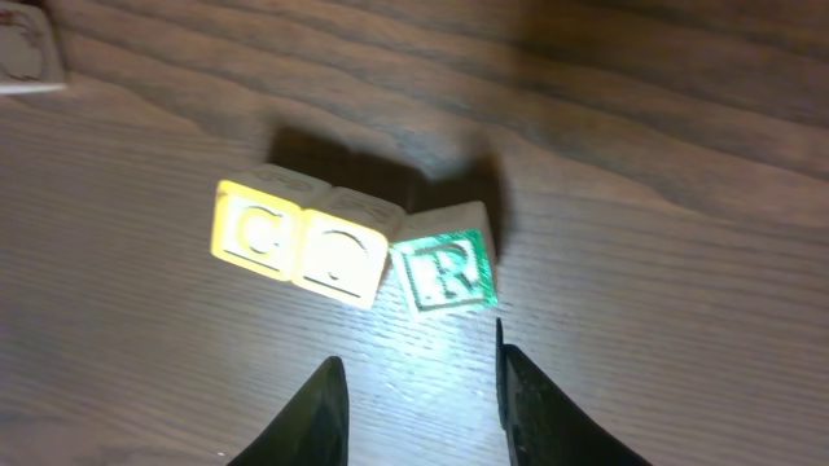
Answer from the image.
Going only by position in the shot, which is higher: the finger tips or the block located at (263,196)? The block located at (263,196).
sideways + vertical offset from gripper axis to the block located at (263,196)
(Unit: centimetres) 4.9 centimeters left, 2.4 centimeters up.
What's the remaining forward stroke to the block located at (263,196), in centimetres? 5.9 centimeters.
